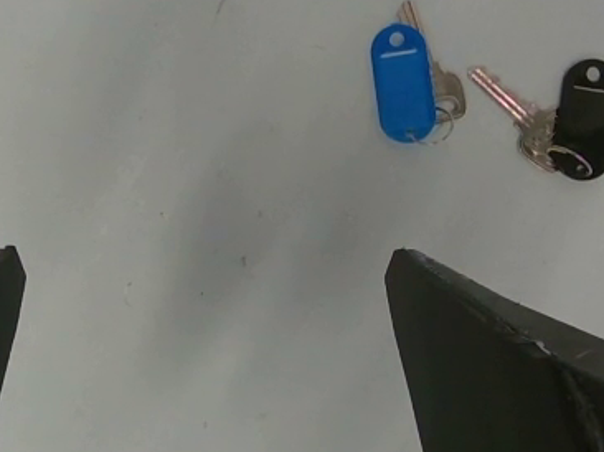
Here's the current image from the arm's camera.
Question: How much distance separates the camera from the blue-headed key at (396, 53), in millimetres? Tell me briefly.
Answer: Roughly 260 millimetres from the viewpoint.

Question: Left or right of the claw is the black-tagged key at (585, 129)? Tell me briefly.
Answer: Hmm, right.

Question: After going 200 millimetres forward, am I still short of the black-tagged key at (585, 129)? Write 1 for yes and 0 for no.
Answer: 0

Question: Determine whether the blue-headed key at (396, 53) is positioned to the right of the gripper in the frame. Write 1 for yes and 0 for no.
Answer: 1

